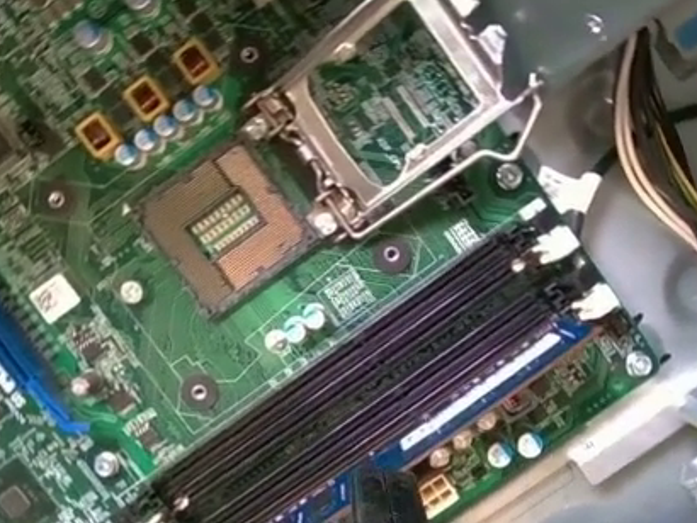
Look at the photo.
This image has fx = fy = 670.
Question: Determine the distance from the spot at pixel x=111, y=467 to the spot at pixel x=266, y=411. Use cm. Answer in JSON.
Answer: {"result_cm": 5}

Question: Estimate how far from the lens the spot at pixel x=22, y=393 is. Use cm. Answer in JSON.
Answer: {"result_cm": 21}

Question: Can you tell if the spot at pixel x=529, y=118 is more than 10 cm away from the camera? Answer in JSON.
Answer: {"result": true}

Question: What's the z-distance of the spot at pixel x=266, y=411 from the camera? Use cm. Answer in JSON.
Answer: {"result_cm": 21}

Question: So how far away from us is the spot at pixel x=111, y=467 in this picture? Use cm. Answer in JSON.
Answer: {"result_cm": 21}

